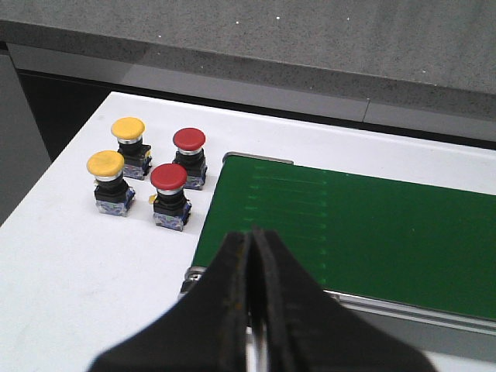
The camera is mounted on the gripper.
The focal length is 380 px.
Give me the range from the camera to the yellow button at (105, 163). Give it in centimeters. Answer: 40.7 cm
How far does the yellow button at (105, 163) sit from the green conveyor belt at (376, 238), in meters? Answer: 0.286 m
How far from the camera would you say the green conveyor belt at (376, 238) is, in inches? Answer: 14.4 in
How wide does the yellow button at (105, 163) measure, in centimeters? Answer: 3.7 cm
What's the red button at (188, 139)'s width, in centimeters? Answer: 3.7 cm
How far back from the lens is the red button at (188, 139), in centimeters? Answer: 44.6 cm
